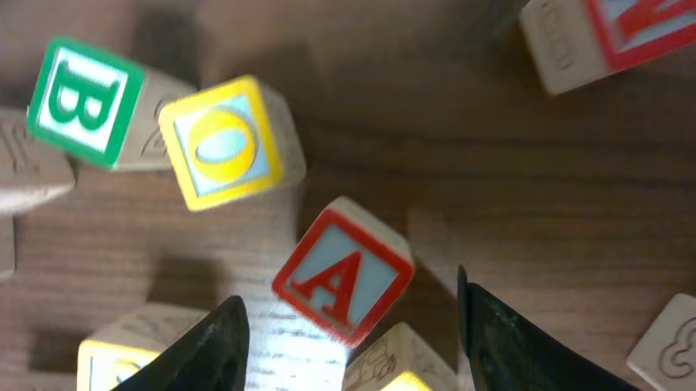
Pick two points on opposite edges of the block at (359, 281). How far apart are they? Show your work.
Real size ≈ 3.0 cm
Opposite edges: (302, 239), (391, 304)
Size in pixels = √((391 − 302)² + (304 − 239)²) = 110 px
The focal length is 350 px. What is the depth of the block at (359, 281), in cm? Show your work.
Depth = focal length × real size ÷ size in pixels = 350 × 3.0 ÷ 110 = 9.5 cm
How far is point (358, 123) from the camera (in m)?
0.123
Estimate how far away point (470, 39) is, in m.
0.117
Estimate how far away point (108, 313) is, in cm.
13.8
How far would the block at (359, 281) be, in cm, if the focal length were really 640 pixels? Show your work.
Depth = focal length × real size ÷ size in pixels = 640 × 3.0 ÷ 110 = 17.5 cm
